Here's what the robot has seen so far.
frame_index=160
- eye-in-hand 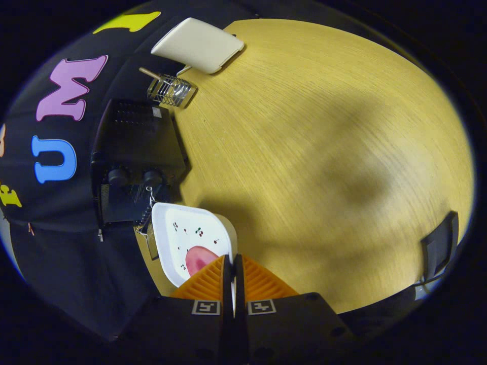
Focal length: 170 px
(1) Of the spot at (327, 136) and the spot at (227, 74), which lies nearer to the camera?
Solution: the spot at (327, 136)
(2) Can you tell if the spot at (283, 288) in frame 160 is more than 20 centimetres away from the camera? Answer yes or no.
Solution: no
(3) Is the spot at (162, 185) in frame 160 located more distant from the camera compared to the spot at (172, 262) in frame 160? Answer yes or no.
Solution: yes
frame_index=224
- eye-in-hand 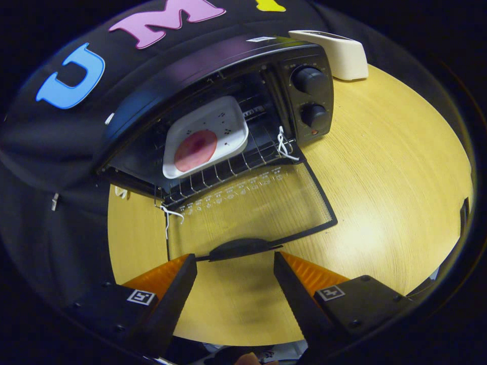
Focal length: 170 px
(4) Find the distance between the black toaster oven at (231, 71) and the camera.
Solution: 11.6 centimetres
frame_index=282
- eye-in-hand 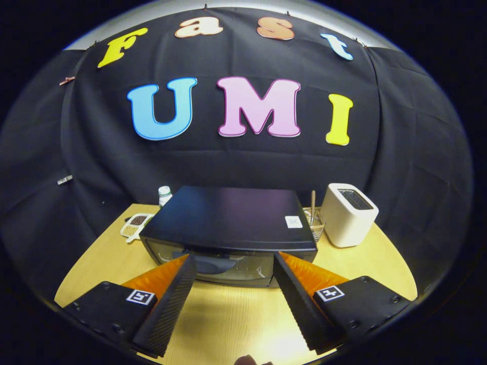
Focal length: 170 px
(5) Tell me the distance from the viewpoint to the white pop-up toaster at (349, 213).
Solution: 38.0 centimetres
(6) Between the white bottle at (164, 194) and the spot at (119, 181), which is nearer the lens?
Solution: the white bottle at (164, 194)
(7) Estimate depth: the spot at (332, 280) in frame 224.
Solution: 8.2 centimetres
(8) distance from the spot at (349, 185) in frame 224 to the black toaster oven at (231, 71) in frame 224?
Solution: 23.4 centimetres
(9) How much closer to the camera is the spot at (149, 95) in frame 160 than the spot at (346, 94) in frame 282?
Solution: 37.8 centimetres
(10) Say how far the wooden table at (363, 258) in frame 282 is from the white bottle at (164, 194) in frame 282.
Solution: 67.7 centimetres
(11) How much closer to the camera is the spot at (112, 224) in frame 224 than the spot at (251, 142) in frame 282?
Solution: 33.5 centimetres
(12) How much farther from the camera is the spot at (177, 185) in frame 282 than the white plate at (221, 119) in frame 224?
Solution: 54.3 centimetres
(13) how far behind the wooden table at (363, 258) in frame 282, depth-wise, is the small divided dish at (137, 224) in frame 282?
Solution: 16.4 centimetres
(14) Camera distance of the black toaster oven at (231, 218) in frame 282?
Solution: 31.8 centimetres
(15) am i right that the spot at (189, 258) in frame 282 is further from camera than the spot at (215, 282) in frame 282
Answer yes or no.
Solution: no
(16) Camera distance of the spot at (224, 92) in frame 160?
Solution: 27.1 centimetres
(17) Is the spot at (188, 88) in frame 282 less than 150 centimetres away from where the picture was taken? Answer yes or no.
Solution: yes
